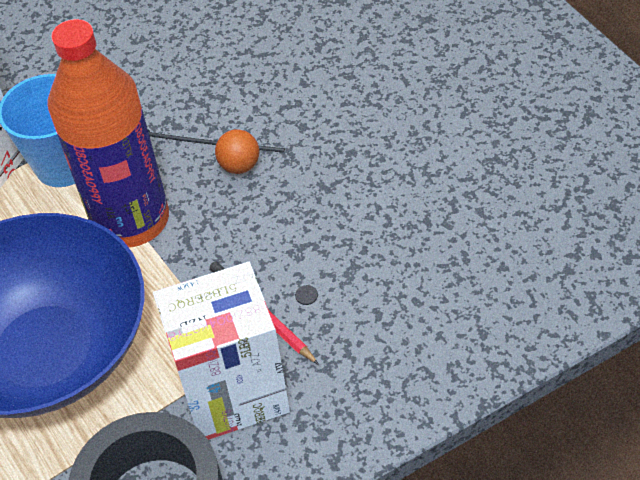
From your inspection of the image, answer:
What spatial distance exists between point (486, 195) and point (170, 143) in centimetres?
29.6

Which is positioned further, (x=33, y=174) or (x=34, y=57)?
(x=34, y=57)

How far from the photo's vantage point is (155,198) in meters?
0.95

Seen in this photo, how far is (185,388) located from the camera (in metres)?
0.80

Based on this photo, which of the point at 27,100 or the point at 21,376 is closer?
the point at 21,376

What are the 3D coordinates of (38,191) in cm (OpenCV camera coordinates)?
(-25.5, -4.4, 102.3)

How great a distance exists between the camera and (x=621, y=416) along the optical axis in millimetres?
1746

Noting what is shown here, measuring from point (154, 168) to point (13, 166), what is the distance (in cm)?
17.3

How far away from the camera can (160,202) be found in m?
0.97

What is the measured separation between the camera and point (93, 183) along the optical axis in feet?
2.99

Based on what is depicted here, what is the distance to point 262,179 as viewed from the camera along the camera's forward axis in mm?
1018

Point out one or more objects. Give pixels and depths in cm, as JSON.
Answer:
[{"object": "bottle", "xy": [105, 138], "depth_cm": 86.9}, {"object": "box", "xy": [224, 350], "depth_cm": 77.5}]

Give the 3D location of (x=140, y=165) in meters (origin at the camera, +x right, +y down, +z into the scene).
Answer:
(-0.145, -0.060, 0.914)

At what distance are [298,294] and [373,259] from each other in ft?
0.24

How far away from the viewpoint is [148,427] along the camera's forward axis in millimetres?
818

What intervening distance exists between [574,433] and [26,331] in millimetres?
1048

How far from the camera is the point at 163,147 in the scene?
1.05 m

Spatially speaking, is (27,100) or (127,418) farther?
(27,100)
